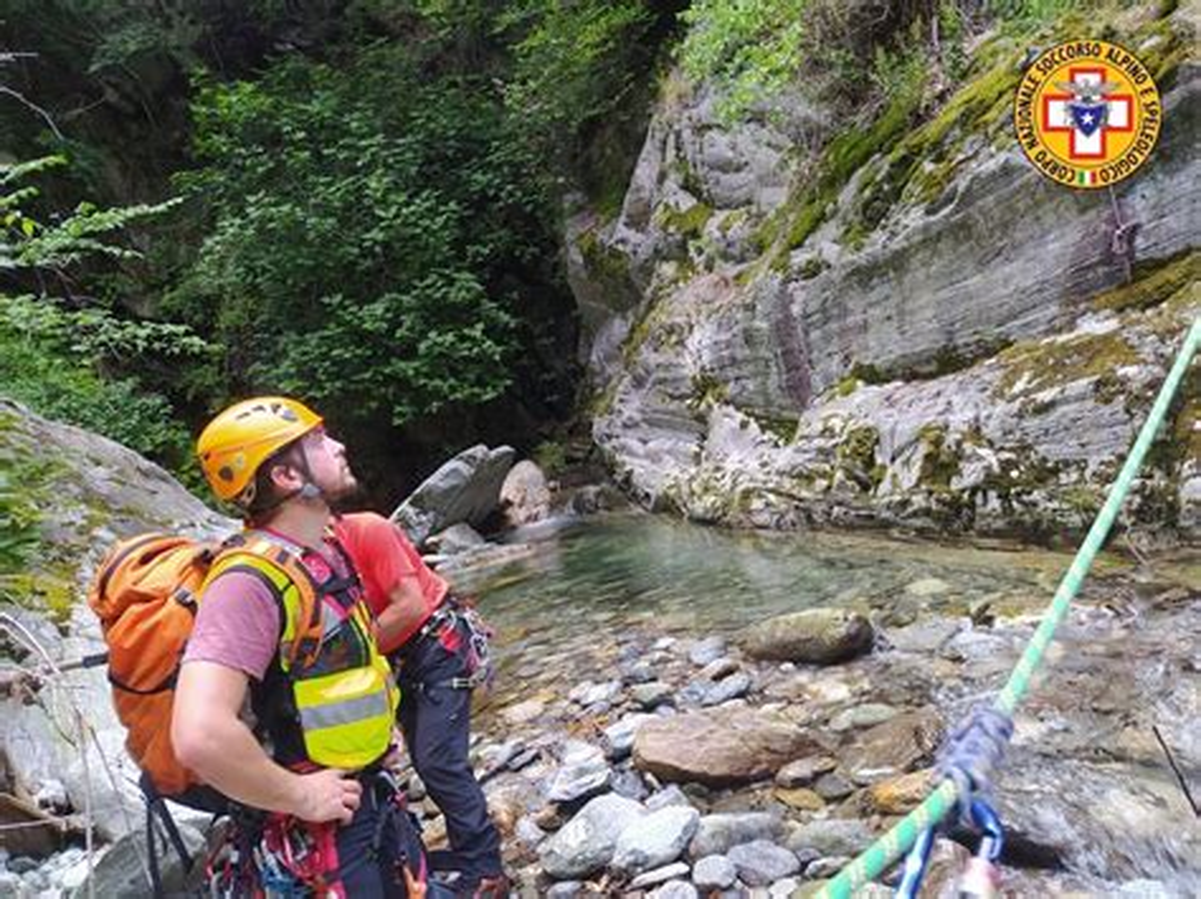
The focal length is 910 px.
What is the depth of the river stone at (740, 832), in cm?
352.7
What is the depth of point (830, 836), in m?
3.41
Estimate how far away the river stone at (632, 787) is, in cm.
412.1
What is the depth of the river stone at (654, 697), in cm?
525.0
